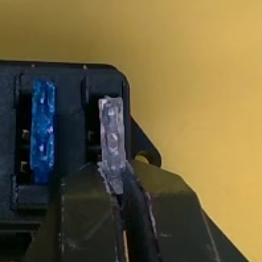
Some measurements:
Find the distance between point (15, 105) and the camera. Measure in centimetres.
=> 11.6 cm.
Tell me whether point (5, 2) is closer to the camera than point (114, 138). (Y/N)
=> N.
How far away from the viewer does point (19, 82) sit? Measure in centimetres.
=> 11.7 cm.
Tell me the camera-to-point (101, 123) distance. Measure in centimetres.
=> 10.1 cm.
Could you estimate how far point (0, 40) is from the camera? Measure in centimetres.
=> 13.7 cm.
